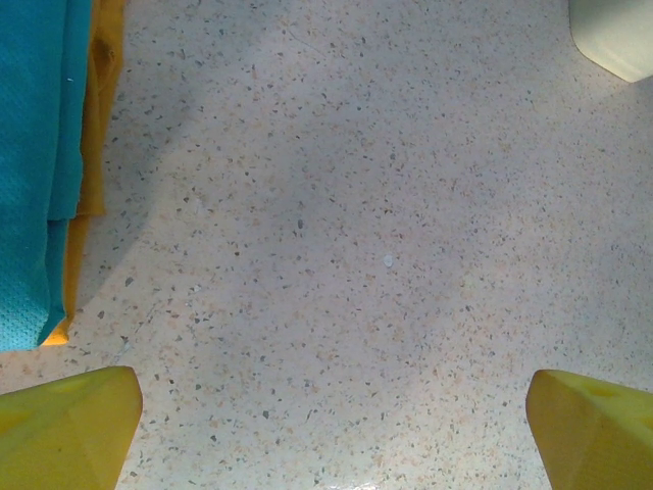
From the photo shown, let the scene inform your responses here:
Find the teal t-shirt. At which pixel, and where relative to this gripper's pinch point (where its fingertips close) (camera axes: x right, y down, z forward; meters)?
[32,153], offset (-0.095, -0.063, 0.032)

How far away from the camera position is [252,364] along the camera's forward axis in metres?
0.209

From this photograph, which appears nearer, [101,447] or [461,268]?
[101,447]

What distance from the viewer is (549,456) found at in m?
0.086

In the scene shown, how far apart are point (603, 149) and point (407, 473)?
35.4 cm

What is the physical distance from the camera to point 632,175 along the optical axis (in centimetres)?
40.2

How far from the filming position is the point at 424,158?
28.2cm

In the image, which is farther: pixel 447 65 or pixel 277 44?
pixel 447 65

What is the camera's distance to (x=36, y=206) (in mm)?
123

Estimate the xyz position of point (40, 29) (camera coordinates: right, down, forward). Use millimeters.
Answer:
(-96, -72, 132)

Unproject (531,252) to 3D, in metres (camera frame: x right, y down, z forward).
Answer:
(0.164, 0.007, 0.317)

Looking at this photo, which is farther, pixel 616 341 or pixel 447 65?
pixel 616 341

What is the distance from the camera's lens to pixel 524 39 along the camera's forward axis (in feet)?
1.167

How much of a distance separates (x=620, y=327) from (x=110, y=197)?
1.368 feet

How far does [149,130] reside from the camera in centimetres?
20.3

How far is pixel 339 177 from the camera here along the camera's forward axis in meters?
0.248

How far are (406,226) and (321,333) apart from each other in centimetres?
9.2

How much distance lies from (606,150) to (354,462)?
1.236ft
